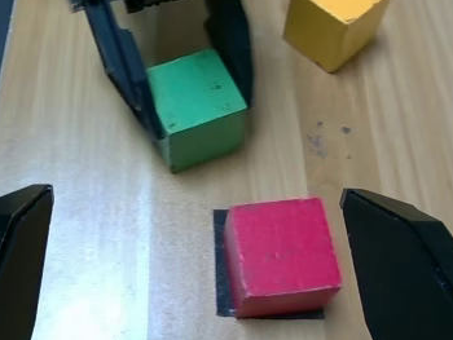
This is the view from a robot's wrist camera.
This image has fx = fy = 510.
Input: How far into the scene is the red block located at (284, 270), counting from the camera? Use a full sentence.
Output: Relative to the camera, the red block located at (284, 270) sits at a depth of 20.6cm.
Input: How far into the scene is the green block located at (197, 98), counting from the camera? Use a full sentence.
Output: Relative to the camera, the green block located at (197, 98) sits at a depth of 25.0cm.
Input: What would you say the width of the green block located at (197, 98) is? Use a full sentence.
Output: A gripper closing on the green block located at (197, 98) needs an opening of about 4.1cm.
